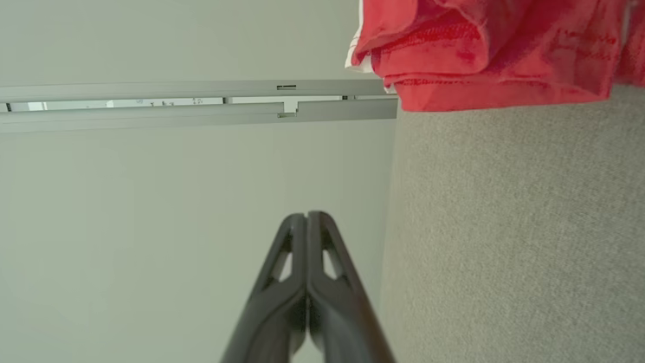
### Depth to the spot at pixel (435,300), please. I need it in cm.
36.3

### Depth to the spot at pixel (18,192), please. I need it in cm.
74.1

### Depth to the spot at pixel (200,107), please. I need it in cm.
75.0

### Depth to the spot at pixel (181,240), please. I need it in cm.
83.8

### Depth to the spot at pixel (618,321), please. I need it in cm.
17.9

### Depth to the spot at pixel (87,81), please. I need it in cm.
70.0

